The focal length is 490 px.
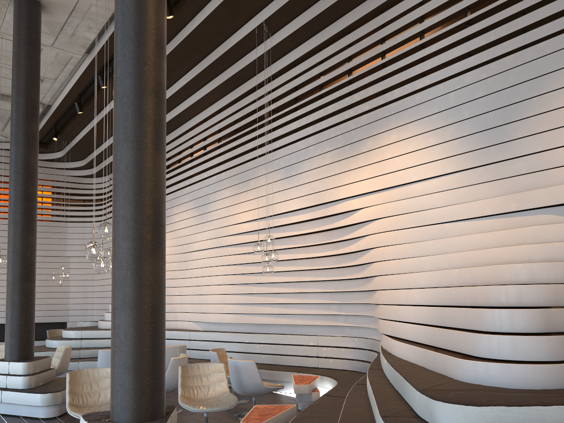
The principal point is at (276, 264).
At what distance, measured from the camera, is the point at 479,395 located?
3015 mm

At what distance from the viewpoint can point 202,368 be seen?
5882 mm

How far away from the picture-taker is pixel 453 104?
17.5 feet

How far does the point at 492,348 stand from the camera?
11.4ft

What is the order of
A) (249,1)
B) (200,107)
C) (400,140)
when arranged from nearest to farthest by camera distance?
(400,140)
(249,1)
(200,107)

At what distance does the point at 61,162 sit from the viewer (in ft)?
48.6

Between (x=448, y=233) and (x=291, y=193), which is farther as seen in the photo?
(x=291, y=193)

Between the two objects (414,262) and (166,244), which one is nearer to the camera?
(414,262)

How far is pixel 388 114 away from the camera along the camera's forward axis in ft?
19.8

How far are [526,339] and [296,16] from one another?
5684mm

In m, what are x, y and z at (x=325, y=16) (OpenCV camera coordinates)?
(0.68, -3.42, 6.72)

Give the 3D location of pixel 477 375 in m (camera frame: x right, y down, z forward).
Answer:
(1.41, 0.78, 3.41)

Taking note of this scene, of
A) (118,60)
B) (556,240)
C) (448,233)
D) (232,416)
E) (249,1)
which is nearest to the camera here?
(118,60)

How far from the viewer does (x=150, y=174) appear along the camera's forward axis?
3413 mm

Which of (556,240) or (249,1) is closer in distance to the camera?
(556,240)

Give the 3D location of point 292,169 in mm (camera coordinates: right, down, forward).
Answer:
(245, -1459, 7528)

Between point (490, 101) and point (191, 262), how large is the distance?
663cm

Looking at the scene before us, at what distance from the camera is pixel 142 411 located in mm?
3276

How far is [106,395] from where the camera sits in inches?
217

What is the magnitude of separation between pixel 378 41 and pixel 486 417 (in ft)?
17.1

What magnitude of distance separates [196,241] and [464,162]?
5983mm

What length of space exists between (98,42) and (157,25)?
600 centimetres

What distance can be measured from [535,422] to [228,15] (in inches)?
268
